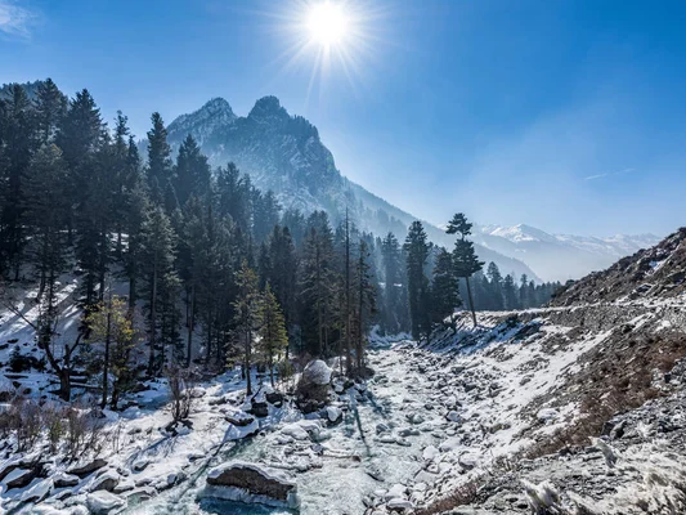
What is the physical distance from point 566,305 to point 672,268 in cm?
1107

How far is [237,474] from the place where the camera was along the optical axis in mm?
13869

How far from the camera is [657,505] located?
410 centimetres

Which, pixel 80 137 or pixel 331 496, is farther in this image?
pixel 80 137

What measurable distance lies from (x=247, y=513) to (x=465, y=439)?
9711 millimetres

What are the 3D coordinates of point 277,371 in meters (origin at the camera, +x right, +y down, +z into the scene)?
(-6.55, 11.28, 33.40)

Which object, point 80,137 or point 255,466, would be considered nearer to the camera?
point 255,466

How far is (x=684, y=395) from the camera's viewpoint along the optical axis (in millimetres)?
7940

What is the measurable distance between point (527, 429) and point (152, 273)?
110ft

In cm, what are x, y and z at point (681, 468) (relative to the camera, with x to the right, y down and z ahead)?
(418, 261, 431)

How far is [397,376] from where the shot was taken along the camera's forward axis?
3471 cm

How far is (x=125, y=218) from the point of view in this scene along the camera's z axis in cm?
4020

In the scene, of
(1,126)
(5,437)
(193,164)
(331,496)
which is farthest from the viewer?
(193,164)

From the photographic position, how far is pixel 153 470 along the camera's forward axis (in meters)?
15.5

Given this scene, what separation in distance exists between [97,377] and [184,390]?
6891 millimetres

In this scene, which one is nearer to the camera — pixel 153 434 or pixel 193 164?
pixel 153 434

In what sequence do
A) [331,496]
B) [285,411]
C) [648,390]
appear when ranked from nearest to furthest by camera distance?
[648,390]
[331,496]
[285,411]

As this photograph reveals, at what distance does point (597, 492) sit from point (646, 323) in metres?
13.9

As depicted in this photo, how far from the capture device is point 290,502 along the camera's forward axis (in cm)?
1266

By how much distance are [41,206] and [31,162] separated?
6.87m

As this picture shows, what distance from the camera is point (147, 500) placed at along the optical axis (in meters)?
13.4

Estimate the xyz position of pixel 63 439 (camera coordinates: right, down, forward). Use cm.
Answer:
(-1378, 898, 1636)

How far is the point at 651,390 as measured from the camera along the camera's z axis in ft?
30.2
